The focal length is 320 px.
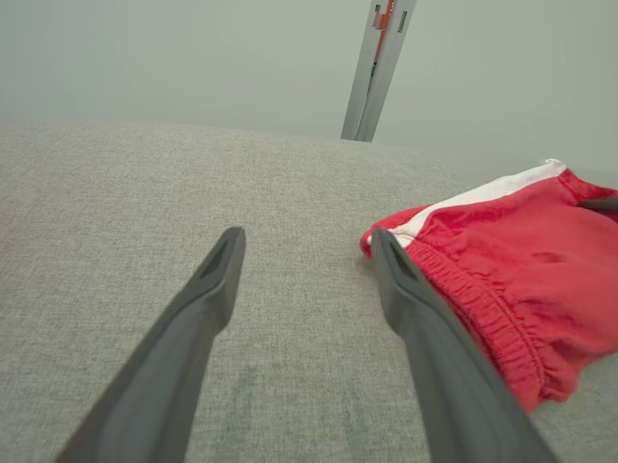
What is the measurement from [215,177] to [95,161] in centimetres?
10.7

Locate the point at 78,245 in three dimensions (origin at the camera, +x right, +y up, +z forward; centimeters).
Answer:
(-14.6, -0.9, 19.1)

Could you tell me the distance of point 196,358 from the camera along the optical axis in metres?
0.070

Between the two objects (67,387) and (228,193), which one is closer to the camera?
(67,387)

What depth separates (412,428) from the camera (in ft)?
0.484

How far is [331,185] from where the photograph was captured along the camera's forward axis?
0.285 metres

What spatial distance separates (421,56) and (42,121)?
63.2 cm

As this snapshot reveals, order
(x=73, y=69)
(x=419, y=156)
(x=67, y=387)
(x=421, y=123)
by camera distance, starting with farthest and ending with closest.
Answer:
1. (x=421, y=123)
2. (x=73, y=69)
3. (x=419, y=156)
4. (x=67, y=387)

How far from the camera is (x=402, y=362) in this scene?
6.64 inches

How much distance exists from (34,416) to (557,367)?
0.236 m

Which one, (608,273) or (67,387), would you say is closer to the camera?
(67,387)

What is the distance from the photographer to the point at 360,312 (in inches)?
7.33

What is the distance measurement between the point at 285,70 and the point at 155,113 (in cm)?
28.3

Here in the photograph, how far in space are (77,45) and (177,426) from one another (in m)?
0.726

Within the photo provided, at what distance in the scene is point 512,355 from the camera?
150mm

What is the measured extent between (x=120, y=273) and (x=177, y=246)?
0.036 m

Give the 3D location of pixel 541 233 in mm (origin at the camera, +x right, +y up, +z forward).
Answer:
(171, -1, 234)

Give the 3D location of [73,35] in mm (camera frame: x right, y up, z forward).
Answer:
(-425, 355, 523)

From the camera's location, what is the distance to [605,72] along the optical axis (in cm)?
66.0

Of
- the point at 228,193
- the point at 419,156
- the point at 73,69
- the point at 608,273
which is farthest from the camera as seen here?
the point at 73,69

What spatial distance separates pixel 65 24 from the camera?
1.679 feet

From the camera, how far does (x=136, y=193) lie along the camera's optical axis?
0.236m

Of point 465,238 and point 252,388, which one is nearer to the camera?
point 252,388
